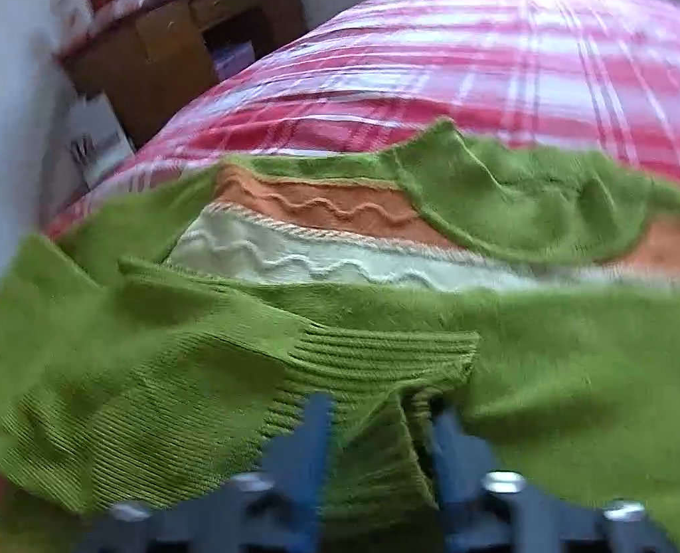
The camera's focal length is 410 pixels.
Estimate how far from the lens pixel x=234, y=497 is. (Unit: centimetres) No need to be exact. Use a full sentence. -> Seen from the camera, pixel x=234, y=497 lies at a depth of 7 centimeters.
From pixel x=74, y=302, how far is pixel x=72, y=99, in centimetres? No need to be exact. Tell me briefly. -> From pixel x=74, y=302 to pixel x=72, y=99 it is 182 centimeters.
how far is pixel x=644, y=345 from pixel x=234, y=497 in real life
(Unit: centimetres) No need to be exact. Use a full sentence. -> The direct distance between pixel x=234, y=497 and pixel x=644, y=345 works out to 14 centimeters.
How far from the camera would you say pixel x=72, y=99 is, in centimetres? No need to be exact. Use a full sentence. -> The estimated depth of pixel x=72, y=99 from the camera is 142 centimeters.
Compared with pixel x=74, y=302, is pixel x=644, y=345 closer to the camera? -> yep
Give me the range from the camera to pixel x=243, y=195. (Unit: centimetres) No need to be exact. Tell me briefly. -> Pixel x=243, y=195 has a depth from the camera of 23 centimeters.
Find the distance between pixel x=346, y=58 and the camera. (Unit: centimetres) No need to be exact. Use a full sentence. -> The distance between the camera and pixel x=346, y=58 comes out to 41 centimeters.
